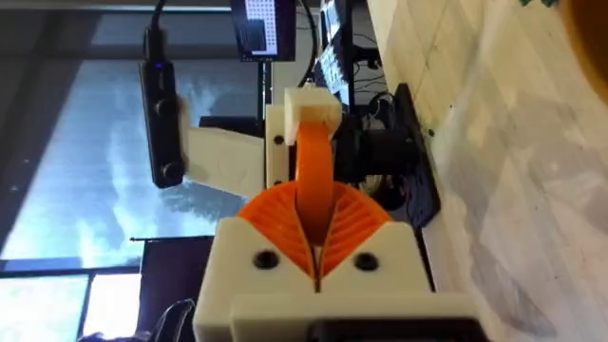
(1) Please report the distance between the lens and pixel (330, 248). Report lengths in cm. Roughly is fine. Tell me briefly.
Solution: The camera is separated from pixel (330, 248) by 15 cm.
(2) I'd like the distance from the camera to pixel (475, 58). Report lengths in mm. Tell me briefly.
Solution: The camera sees pixel (475, 58) at a depth of 327 mm.
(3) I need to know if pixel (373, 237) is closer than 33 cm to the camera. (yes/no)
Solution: yes
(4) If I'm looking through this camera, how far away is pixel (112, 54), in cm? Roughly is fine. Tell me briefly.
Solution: The z-distance from the camera to pixel (112, 54) is 243 cm.
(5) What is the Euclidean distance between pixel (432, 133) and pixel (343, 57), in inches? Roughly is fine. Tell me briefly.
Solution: The actual distance between pixel (432, 133) and pixel (343, 57) is close to 17 in.
